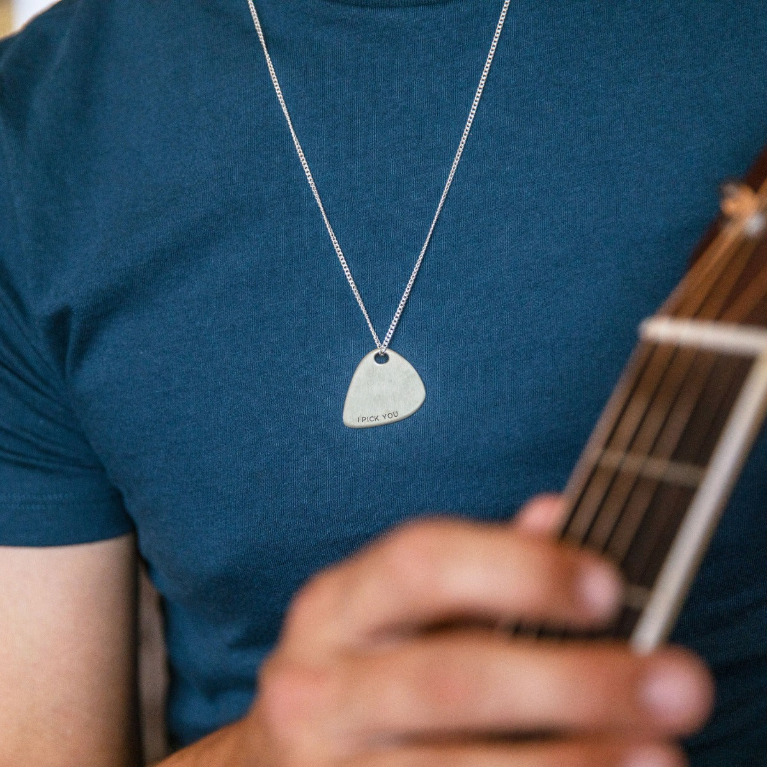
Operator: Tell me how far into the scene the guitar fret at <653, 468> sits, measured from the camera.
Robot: Approximately 42.8 cm
